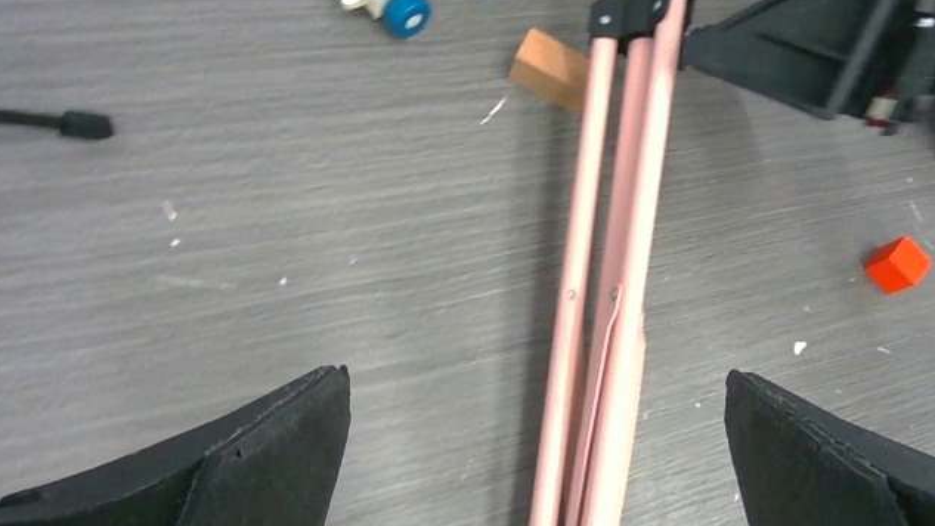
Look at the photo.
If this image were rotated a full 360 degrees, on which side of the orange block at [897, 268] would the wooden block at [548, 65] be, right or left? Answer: left
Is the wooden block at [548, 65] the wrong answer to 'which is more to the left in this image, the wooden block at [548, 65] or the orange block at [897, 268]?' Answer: no
